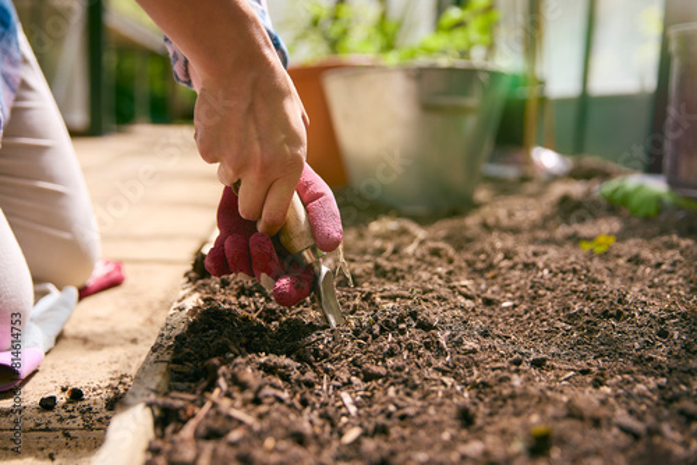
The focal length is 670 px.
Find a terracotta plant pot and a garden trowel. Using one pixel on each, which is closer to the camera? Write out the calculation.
Terracotta plant pot: at (321, 117), depth ≈ 139.3 cm
Garden trowel: at (311, 256), depth ≈ 56.6 cm
Comparison: 56.6 < 139.3
Closer to the camera: garden trowel
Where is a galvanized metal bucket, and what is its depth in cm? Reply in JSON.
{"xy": [416, 131], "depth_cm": 111.3}
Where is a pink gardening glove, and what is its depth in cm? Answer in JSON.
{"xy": [269, 249], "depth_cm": 53.9}
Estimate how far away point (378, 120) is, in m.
1.137
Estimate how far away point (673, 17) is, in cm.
118.9
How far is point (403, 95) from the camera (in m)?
1.088
